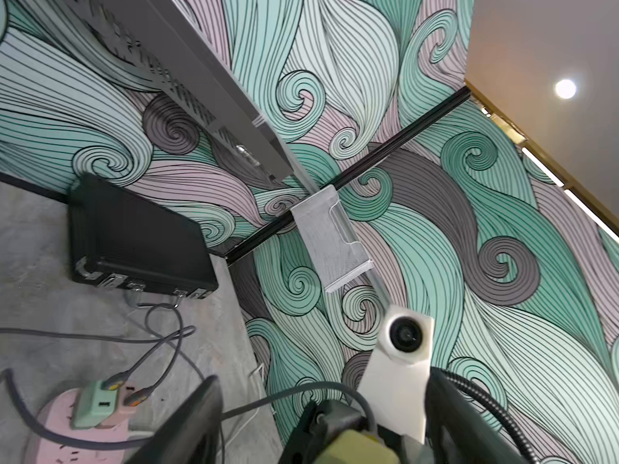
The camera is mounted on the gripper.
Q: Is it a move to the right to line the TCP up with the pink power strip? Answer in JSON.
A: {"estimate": false}
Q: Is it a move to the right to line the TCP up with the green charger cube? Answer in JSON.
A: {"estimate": false}
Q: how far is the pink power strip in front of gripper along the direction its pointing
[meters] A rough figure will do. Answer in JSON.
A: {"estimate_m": 0.10}
